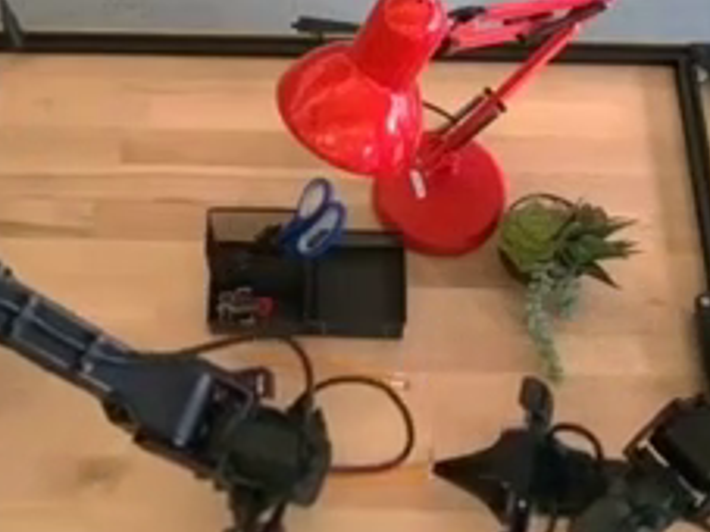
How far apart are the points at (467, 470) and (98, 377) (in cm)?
37.8
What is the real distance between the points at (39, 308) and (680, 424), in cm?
50.9
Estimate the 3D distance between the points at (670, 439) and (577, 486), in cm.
9.0
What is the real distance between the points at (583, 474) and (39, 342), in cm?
46.8
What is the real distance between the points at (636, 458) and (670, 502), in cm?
4.1
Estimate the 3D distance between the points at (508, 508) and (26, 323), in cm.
45.4
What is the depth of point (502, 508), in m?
0.876
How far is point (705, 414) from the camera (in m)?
0.784
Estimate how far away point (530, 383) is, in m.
0.910
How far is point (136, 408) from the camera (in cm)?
75.2
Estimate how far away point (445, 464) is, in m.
0.927
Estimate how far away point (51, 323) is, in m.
0.714
